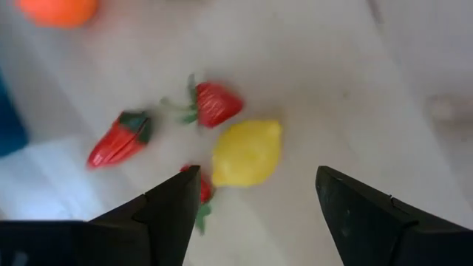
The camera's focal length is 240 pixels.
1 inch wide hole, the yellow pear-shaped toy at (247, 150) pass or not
no

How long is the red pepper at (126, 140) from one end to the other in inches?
~2 inches

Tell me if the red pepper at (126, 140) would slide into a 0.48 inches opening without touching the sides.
no

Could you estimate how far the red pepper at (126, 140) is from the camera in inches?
~7 inches

